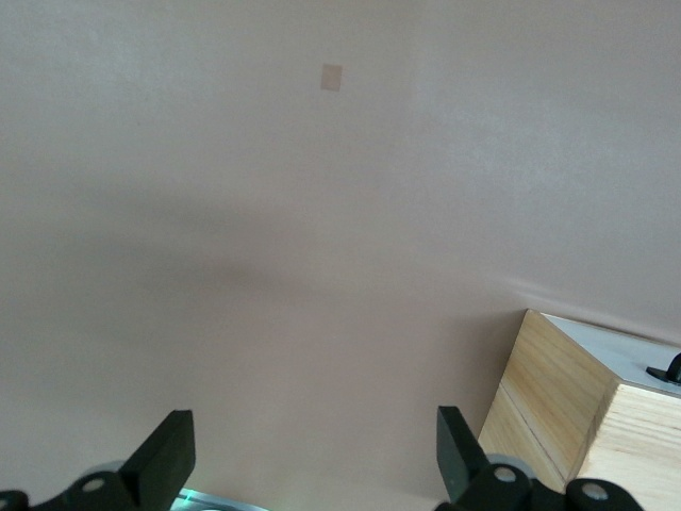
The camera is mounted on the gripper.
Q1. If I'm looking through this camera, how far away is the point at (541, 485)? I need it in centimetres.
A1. About 10.5cm.

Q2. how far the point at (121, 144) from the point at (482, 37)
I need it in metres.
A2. About 0.470m.

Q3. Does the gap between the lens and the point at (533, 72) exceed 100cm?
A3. No.

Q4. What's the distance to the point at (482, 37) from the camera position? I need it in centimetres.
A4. About 48.8cm.

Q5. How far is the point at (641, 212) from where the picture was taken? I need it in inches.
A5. About 20.8in.

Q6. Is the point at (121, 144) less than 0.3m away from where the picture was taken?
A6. No.

